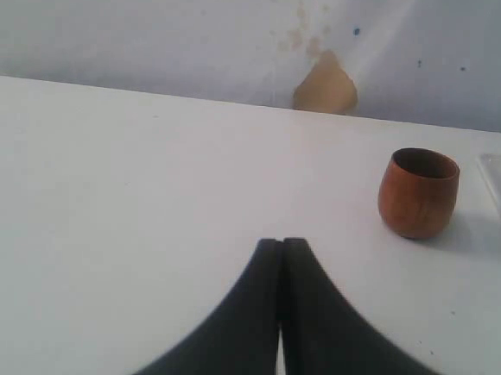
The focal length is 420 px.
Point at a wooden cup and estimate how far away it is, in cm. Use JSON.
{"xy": [419, 195], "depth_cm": 33.6}
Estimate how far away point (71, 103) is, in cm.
58.2
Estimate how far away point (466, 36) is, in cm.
56.3
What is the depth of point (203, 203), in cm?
39.7
